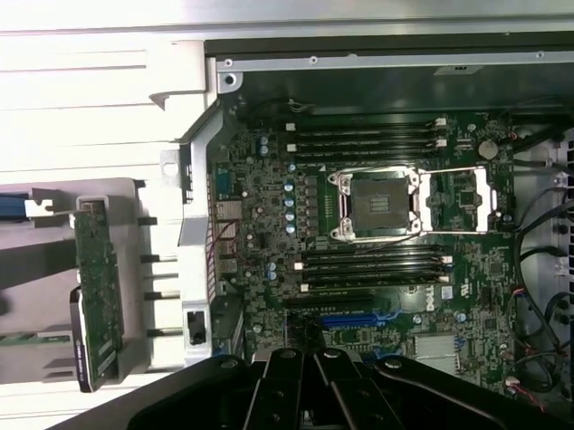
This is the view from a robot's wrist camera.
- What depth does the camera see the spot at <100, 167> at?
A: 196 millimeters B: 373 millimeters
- B
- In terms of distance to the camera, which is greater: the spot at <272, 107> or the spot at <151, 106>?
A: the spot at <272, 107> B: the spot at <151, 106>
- B
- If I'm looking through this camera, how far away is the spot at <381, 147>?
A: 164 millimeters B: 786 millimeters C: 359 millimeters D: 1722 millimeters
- C
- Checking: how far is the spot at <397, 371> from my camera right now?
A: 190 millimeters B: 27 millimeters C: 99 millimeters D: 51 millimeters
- C
